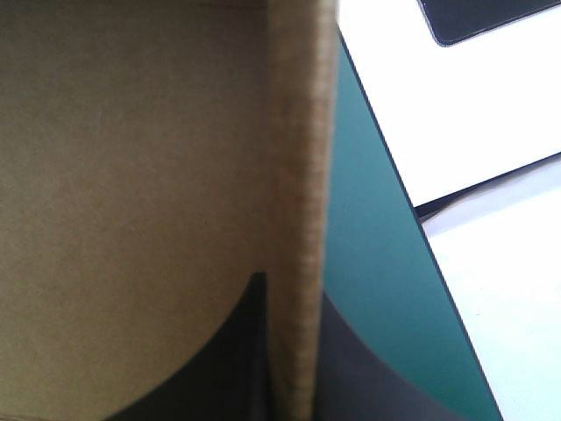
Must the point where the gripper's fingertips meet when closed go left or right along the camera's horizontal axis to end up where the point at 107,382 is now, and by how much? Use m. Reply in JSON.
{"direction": "left", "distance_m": 0.077}

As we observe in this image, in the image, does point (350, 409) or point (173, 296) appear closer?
point (350, 409)

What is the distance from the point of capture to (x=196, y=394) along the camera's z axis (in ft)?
0.214

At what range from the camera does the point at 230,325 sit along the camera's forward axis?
8.9 centimetres

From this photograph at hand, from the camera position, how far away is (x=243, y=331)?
0.087 m

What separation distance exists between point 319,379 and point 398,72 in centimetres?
26.6

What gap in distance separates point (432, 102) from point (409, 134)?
0.028m

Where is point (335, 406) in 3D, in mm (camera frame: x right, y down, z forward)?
(8, 31, 63)

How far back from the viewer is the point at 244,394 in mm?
66

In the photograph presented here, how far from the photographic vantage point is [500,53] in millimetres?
302

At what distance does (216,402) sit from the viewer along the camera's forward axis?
63 millimetres

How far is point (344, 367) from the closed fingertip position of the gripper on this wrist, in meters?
0.048

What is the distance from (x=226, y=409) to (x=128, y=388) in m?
0.153

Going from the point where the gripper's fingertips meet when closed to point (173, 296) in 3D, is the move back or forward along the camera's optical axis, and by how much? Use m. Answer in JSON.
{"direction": "forward", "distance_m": 0.062}

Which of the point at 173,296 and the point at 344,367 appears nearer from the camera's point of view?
the point at 344,367

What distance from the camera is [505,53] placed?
30.2cm

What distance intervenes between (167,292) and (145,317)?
15 mm

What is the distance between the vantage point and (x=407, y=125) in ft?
0.986

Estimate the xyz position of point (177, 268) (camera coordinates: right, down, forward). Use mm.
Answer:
(-43, 33, 183)

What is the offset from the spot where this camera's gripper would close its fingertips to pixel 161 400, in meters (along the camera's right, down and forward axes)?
(-0.018, -0.002, -0.059)

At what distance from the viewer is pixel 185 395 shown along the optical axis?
0.065 metres

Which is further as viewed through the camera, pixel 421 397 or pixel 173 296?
pixel 173 296

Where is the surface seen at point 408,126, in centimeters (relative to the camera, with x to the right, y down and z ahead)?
(8.9, -4.4, 30.1)

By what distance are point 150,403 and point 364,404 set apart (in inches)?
1.20

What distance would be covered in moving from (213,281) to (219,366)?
0.365 feet
